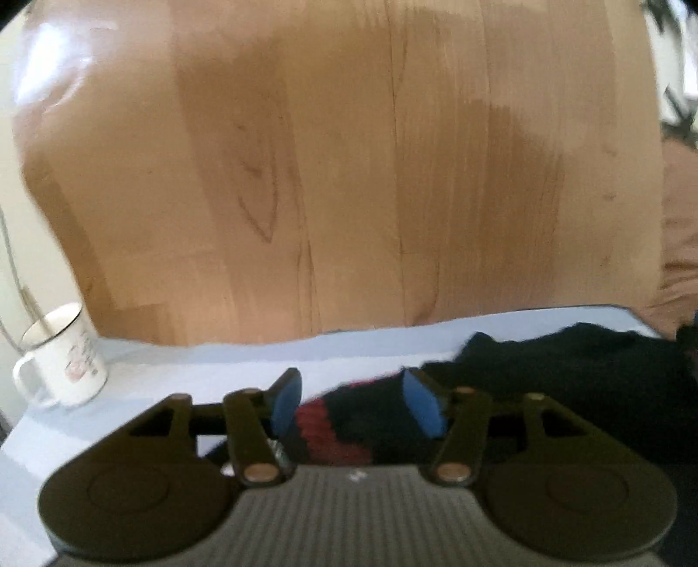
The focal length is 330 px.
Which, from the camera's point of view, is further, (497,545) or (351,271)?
(351,271)

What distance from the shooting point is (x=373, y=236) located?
0.33 m

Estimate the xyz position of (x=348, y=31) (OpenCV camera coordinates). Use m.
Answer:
(-0.007, -0.240, 0.215)

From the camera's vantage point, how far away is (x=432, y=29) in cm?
21.4

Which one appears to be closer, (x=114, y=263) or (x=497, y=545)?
(x=497, y=545)

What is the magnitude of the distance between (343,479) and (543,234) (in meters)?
0.36

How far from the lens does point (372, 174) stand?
294mm

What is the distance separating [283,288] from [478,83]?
295mm

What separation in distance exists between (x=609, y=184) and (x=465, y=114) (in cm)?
20.2

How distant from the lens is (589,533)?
34mm

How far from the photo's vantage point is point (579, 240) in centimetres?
32.0

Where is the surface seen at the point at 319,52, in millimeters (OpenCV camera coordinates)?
(-32, -222, 226)

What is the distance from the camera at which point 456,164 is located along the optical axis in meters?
0.29

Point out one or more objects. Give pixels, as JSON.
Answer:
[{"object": "black garment", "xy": [567, 371]}, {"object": "white enamel mug", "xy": [66, 356]}]

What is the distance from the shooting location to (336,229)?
0.32 meters

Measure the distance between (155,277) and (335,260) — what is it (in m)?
0.22

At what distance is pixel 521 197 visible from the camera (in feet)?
0.99

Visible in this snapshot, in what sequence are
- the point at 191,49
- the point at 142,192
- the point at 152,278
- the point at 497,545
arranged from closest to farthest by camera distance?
the point at 497,545
the point at 191,49
the point at 142,192
the point at 152,278
